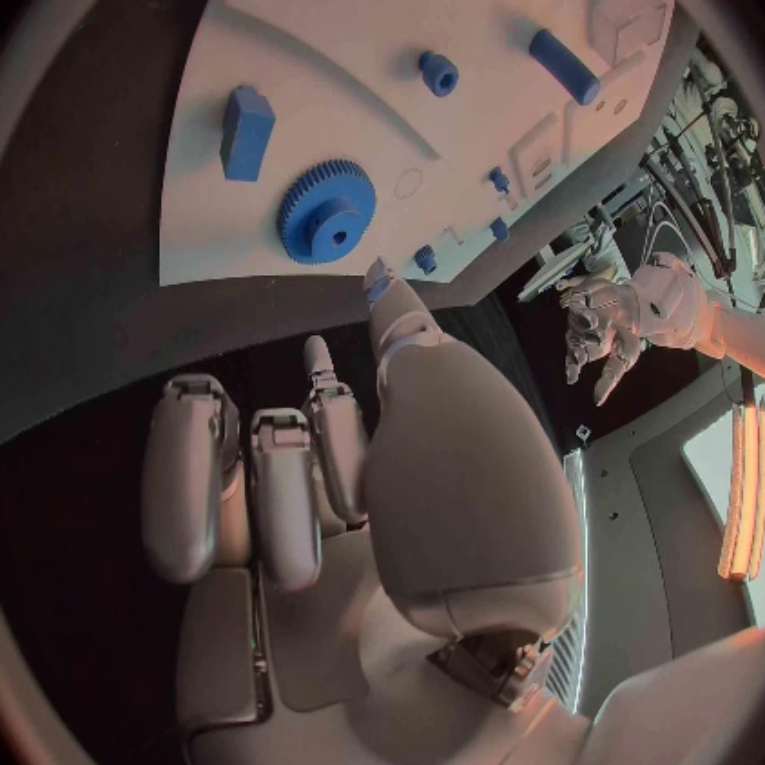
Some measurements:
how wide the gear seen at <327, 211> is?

0.056 m.

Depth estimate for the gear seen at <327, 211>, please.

0.112 m.

